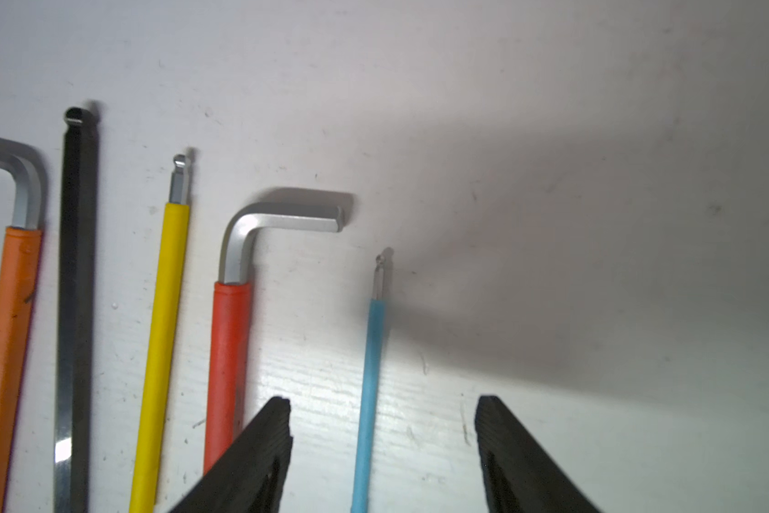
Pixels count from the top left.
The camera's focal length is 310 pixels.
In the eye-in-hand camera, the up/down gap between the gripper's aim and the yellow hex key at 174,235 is 3 cm up.
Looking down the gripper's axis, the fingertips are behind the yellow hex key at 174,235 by 6 cm.
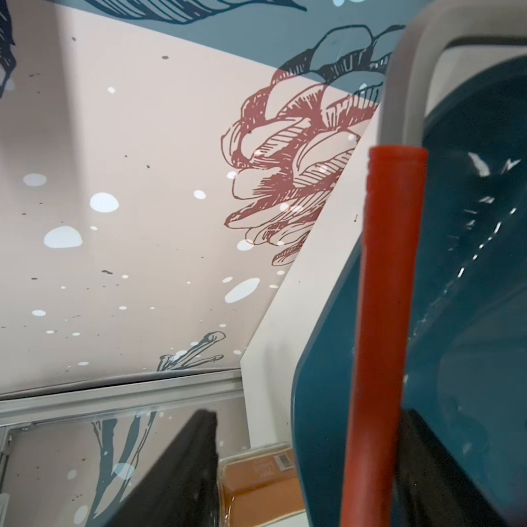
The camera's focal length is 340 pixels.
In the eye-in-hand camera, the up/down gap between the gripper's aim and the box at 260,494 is 25 cm down.
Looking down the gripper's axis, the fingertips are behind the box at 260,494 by 11 cm.
